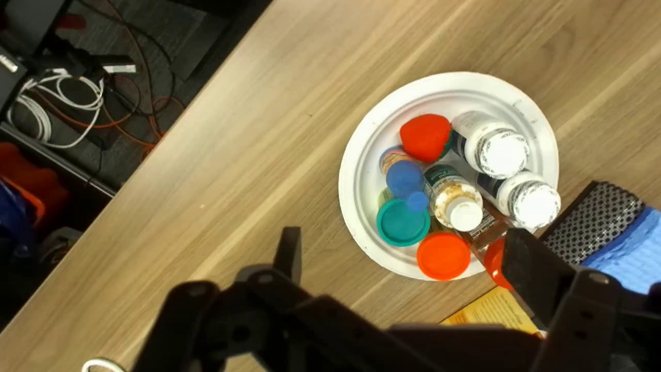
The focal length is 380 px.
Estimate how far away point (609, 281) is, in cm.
11.3
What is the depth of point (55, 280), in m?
0.445
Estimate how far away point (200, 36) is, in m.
1.354
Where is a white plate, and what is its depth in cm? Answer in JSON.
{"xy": [448, 93], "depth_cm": 35.4}
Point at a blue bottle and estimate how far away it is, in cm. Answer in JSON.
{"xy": [400, 168], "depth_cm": 33.2}
